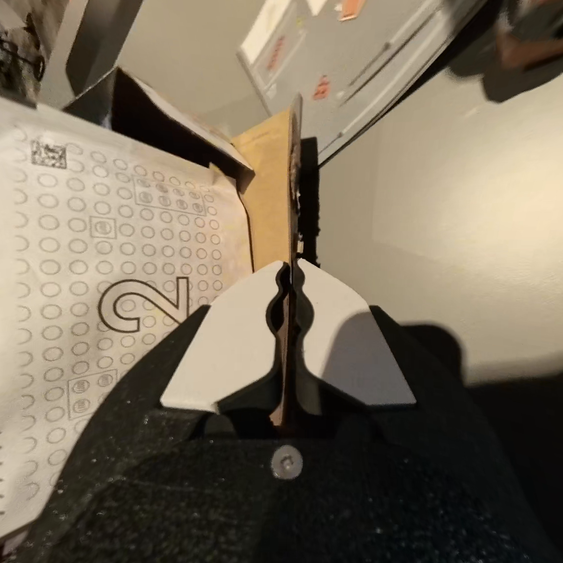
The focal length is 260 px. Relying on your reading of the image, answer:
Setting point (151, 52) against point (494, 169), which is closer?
point (494, 169)

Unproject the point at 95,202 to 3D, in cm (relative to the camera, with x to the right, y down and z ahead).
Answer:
(-7.6, -3.2, 11.1)

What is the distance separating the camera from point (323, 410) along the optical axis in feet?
0.227

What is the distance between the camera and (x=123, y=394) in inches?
2.60

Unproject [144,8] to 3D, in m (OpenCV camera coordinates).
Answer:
(-0.139, -0.279, 0.278)

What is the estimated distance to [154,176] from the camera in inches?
5.16

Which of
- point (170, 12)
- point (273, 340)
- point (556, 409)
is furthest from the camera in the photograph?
point (170, 12)

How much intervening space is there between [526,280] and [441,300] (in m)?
0.033

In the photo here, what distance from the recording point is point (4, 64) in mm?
3463

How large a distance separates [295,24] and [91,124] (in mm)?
139

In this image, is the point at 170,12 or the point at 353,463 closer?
the point at 353,463

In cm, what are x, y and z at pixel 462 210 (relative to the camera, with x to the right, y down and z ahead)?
(8.6, -3.4, 12.2)

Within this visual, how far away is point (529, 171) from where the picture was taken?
0.109 meters

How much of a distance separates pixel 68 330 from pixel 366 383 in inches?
4.10

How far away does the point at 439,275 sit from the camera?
127 millimetres

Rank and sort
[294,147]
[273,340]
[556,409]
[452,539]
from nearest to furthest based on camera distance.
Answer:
[452,539]
[273,340]
[556,409]
[294,147]

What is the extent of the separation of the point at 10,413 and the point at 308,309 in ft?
0.329

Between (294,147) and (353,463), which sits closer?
(353,463)

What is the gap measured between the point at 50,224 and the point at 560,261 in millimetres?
199

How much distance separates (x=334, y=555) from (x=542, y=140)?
6.22 inches

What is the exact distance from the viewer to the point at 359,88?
148mm

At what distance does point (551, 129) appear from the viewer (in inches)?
4.13

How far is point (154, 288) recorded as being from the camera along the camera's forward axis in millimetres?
120
